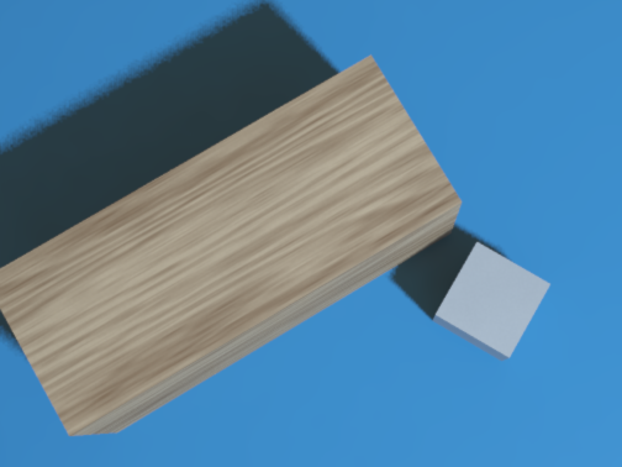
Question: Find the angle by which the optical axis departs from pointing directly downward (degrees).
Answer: 9 deg.

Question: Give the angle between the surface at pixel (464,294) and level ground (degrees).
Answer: 0 deg.

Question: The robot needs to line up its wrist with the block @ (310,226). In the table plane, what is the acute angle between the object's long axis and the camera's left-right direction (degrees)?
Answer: 30 deg.

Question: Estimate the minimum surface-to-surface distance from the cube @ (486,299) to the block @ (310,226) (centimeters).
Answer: 1.0 centimetres.

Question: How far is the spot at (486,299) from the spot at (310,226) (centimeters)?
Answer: 7.0 centimetres.

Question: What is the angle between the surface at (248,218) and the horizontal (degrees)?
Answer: 0 deg.

